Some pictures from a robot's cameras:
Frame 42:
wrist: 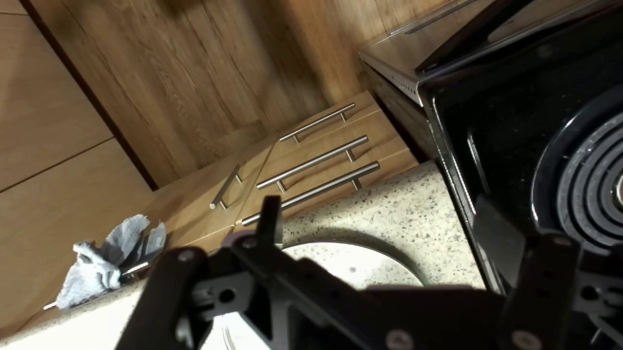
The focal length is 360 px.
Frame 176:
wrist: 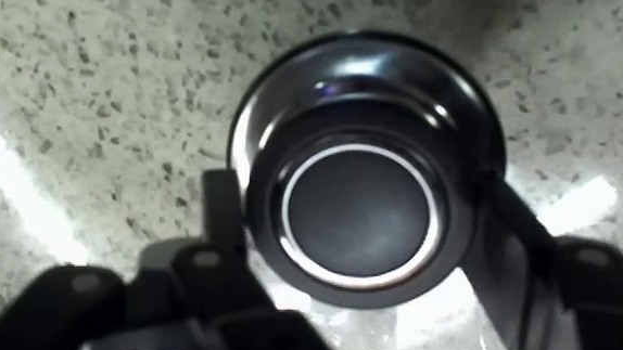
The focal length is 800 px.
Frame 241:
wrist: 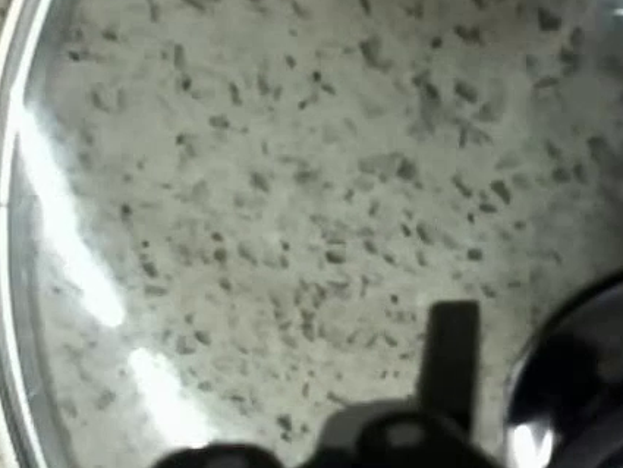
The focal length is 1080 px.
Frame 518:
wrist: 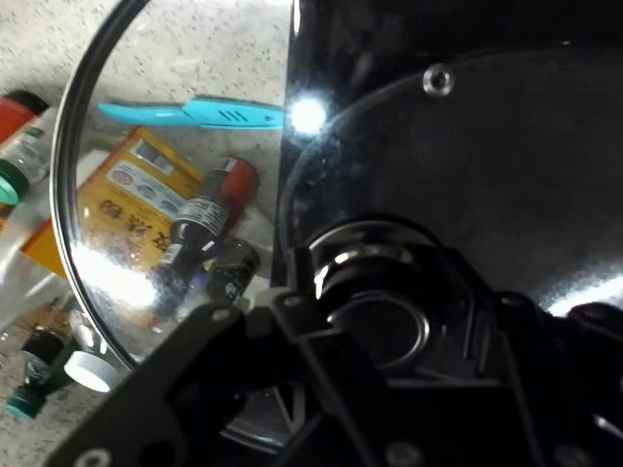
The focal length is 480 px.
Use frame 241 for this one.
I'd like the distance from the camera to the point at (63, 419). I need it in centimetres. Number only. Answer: 23.0
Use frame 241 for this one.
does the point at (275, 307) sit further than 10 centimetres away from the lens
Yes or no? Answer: Yes.
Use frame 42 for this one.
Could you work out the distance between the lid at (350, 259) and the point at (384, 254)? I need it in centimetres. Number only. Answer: 4.1
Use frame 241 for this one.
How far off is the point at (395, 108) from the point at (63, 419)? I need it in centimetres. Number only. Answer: 9.6
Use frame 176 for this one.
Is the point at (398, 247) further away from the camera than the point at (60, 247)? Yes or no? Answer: No.
